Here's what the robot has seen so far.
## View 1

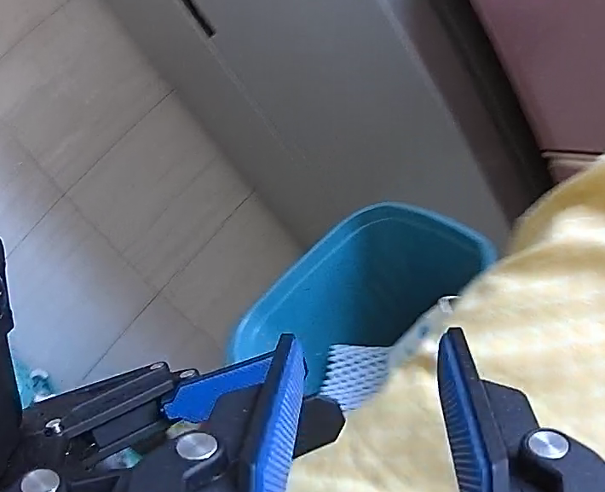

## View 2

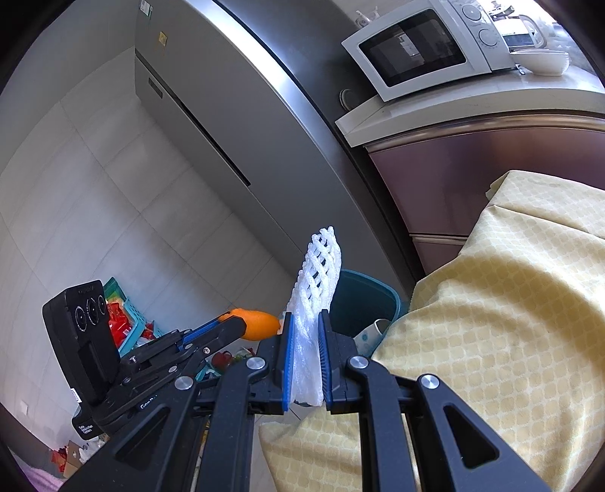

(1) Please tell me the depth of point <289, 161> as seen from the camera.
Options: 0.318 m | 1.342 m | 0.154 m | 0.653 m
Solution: 0.653 m
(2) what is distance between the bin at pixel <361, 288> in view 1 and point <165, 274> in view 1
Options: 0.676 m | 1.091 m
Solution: 1.091 m
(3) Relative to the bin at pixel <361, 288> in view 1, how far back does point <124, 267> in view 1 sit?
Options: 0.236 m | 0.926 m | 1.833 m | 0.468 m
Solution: 0.926 m
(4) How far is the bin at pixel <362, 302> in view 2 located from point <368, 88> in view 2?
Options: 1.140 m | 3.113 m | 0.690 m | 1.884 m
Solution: 0.690 m
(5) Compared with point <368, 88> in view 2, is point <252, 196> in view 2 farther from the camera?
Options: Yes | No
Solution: Yes
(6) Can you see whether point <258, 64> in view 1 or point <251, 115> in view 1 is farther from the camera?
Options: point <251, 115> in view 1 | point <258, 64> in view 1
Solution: point <251, 115> in view 1
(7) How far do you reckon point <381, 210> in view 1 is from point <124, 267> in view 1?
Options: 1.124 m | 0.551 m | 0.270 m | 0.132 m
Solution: 1.124 m
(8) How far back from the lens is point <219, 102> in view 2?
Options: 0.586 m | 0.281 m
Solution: 0.586 m
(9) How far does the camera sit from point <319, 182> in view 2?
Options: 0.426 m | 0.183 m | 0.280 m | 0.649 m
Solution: 0.649 m
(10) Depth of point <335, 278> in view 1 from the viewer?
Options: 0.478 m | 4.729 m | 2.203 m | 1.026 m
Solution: 0.478 m
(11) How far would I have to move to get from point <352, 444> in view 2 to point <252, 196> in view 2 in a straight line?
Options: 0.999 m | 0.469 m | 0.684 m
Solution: 0.999 m
